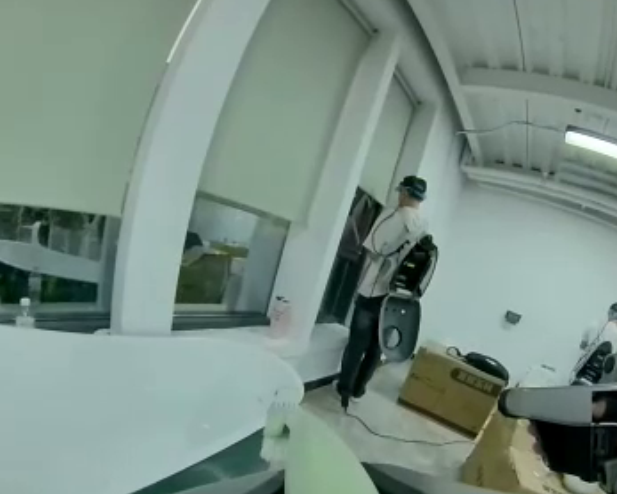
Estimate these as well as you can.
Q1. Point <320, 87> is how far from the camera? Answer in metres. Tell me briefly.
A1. The camera is separated from point <320, 87> by 1.518 metres.

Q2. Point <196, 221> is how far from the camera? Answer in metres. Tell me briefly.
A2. The camera is separated from point <196, 221> by 1.392 metres.

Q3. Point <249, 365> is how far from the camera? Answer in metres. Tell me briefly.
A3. The camera is separated from point <249, 365> by 1.059 metres.

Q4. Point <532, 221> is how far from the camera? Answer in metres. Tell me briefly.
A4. The camera is separated from point <532, 221> by 2.605 metres.

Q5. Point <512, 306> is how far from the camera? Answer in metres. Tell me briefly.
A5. The camera is separated from point <512, 306> by 2.530 metres.

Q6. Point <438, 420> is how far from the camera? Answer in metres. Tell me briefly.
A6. The camera is separated from point <438, 420> by 1.669 metres.

